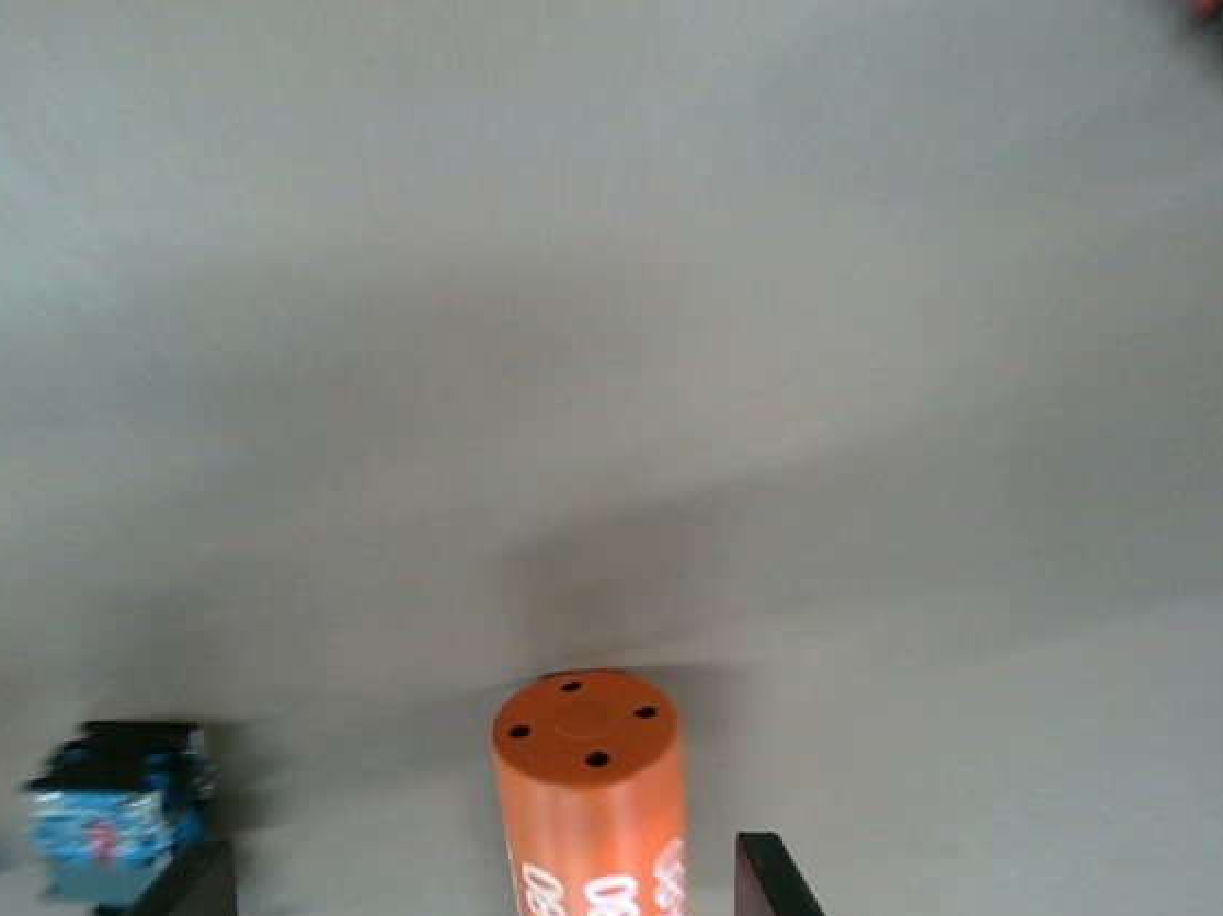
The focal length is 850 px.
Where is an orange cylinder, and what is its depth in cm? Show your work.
Location: (588, 743)
Endpoints: (511, 856), (683, 837)
Apparent span = √((683 - 511)² + (856 - 837)²) = 173 px
Real span ≈ 4.2 cm
Distance = focal length × real span / apparent span = 850 × 4.2 / 173 = 20.6 cm
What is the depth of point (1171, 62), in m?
0.161
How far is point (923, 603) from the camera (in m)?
0.212
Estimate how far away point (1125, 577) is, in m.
0.208
